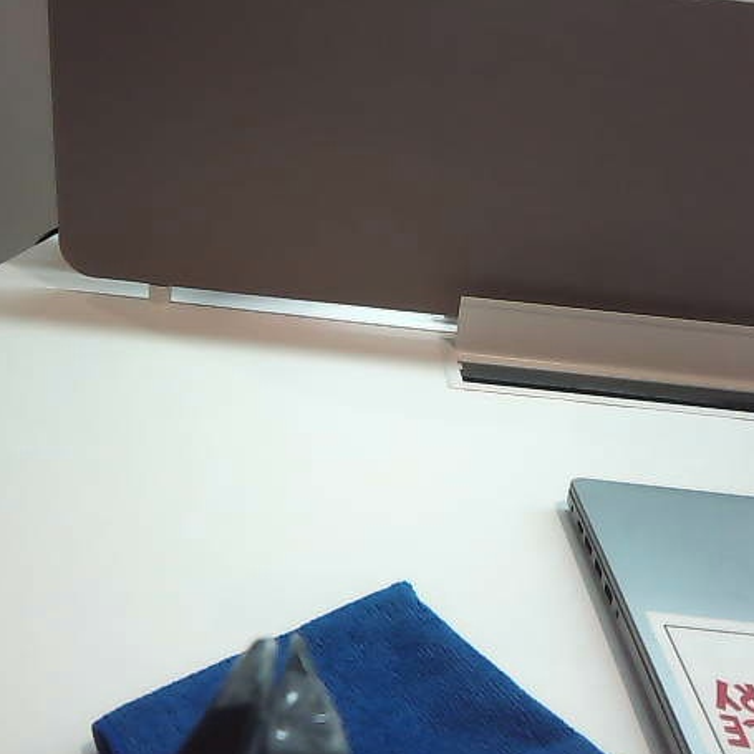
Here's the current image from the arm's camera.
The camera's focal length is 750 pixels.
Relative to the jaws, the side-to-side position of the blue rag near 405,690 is 3 cm to the right.
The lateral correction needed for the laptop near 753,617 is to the right.
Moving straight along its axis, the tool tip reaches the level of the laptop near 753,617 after 21 cm.
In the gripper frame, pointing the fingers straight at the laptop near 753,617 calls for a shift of 21 cm to the right and 21 cm down.
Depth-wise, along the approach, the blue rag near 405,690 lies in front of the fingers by 15 cm.
